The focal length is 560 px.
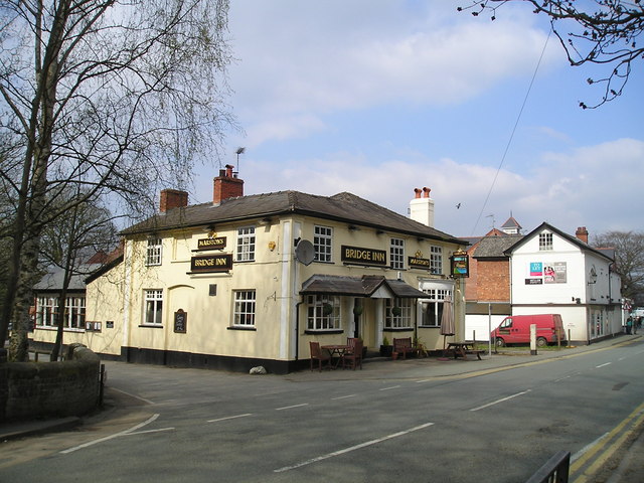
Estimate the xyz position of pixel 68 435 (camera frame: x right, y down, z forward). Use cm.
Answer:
(-442, 339, 984)

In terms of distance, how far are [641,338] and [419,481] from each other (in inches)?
2036

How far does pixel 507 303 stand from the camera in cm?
4588

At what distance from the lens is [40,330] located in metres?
33.0

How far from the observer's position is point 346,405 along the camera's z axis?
12477mm

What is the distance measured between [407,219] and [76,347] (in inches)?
702

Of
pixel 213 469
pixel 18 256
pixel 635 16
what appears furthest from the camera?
pixel 18 256

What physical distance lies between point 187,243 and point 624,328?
5755 centimetres

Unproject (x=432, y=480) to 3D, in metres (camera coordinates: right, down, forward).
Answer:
(1.29, 2.80, 6.61)

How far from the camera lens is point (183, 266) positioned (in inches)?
959

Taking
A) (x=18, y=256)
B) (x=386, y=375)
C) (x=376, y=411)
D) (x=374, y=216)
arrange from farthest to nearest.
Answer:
(x=374, y=216) → (x=386, y=375) → (x=376, y=411) → (x=18, y=256)

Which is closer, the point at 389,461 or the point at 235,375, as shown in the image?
the point at 389,461

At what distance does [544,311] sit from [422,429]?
36.7m

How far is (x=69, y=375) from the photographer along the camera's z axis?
445 inches

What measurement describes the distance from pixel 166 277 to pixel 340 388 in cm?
1212

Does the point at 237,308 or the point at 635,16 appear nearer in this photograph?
the point at 635,16

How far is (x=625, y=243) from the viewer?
239 ft

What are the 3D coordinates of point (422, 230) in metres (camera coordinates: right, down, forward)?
(4.86, -0.51, 27.36)

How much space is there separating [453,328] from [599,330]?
86.2 ft

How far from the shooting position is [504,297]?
1869 inches

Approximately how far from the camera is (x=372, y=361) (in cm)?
2314

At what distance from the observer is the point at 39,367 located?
10688mm

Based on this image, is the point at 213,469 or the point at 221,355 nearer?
the point at 213,469
